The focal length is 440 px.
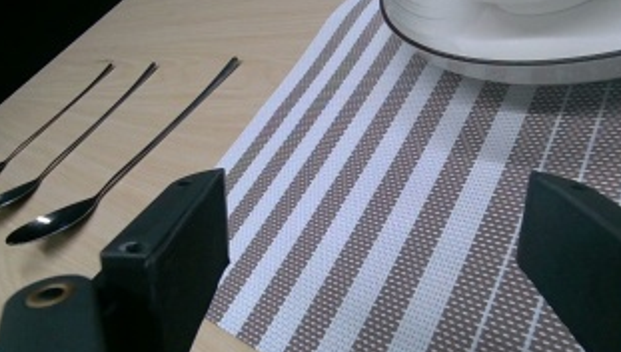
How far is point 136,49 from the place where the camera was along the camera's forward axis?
0.463 metres

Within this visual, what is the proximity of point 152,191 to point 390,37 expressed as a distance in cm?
16.4

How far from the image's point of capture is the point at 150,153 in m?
0.291

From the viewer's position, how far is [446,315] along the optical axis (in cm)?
13.0

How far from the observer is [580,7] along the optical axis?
17.7 cm

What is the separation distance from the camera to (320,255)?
168mm

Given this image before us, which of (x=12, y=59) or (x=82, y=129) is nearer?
(x=82, y=129)

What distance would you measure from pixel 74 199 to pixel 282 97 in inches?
6.31

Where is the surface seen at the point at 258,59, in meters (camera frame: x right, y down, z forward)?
(-0.036, -0.083, 0.306)

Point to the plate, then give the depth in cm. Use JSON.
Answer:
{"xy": [556, 45], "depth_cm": 16.9}

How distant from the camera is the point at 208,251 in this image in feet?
0.287

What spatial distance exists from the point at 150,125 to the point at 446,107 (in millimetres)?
219

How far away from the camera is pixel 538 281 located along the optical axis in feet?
0.294

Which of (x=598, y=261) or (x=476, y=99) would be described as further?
(x=476, y=99)

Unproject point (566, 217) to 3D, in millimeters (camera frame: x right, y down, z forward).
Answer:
(48, 8, 79)

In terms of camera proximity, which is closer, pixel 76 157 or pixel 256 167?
pixel 256 167

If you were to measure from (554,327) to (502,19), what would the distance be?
0.466 feet

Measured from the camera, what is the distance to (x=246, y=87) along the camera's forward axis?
11.33 inches
